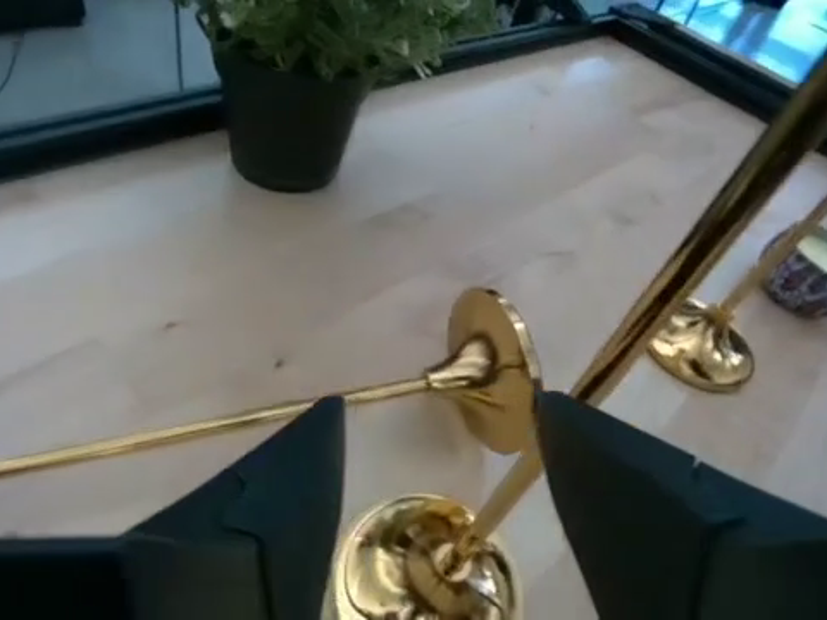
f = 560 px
If the photo were rotated 360 degrees, which side would the gold candlestick at (702, 352) end up on, left or right? right
With the camera held level facing north, which way from centre lies the white tealight at (820, 250), west or east? east
Suppose the white tealight at (820, 250) moved straight down the image without any sideways drift. Would it end up in the left half of the frame? no
